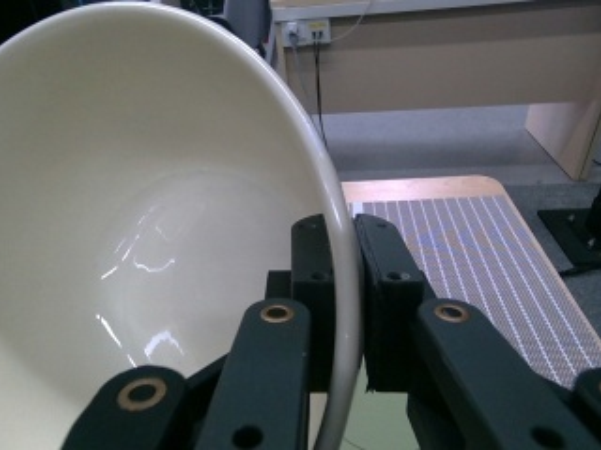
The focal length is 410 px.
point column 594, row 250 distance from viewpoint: 1.30 metres
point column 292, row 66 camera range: 1.50 metres
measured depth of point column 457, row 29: 1.39 metres
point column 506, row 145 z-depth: 2.00 metres
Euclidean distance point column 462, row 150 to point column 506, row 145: 0.22 metres
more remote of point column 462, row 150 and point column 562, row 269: point column 462, row 150
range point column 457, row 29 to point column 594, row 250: 0.87 metres
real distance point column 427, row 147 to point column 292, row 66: 0.90 metres
